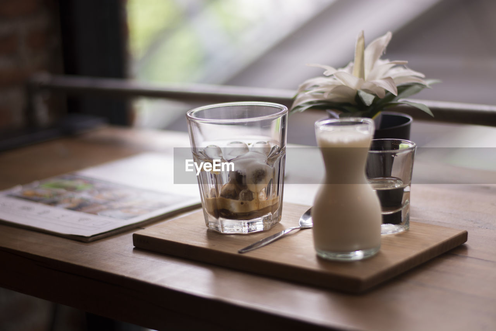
- the wooden serving board depth: 63.3 cm
- distance from camera to the glass of dark liquid located at (392, 181): 67.0 cm
- the black plant pot located at (388, 124) camera range: 84.0 cm
- depth of the white lily flower: 75.1 cm
